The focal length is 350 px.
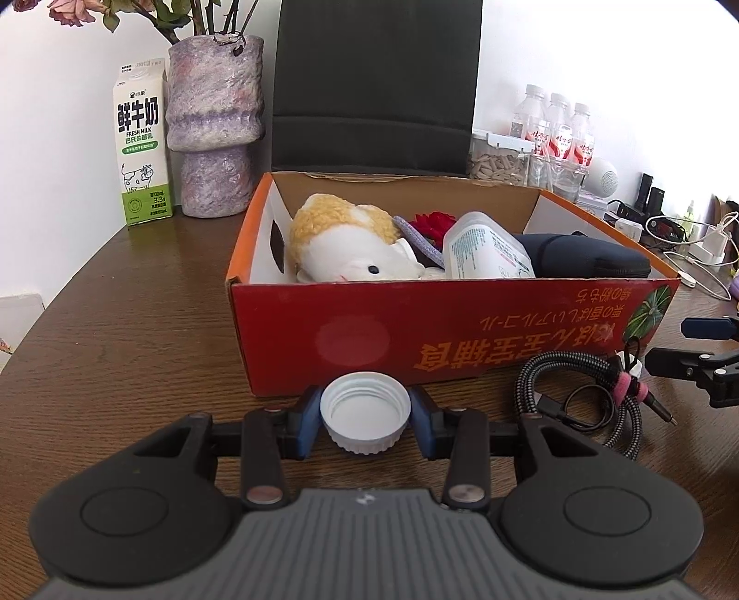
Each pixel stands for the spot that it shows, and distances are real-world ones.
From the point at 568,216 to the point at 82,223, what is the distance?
27.55 inches

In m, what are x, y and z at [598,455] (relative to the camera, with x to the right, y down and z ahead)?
(0.055, 0.035, 0.063)

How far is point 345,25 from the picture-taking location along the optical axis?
0.307 m

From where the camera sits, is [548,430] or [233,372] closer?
[548,430]

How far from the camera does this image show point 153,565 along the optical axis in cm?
3.4

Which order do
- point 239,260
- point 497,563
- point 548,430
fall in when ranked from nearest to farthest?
point 497,563 < point 548,430 < point 239,260

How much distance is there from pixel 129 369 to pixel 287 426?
0.489 feet

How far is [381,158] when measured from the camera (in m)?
0.407

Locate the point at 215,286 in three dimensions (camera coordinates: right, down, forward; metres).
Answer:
(-0.126, -0.019, 0.269)

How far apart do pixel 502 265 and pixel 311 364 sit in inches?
4.77

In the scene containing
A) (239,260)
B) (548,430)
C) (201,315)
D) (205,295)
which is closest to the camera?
(548,430)

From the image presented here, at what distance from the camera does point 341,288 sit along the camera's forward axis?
14.0cm

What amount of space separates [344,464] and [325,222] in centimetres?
15.3

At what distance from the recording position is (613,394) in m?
0.172

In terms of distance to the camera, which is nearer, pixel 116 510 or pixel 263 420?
pixel 116 510

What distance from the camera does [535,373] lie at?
0.586 feet

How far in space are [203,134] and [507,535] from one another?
0.433 meters

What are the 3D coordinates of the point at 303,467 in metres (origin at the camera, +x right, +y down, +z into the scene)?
(-0.029, 0.072, 0.144)

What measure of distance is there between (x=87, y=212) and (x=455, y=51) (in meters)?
0.593

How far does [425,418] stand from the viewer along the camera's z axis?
115mm

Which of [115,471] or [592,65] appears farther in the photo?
[592,65]

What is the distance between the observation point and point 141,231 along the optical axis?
1.227 ft

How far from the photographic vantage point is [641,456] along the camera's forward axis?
0.142 m
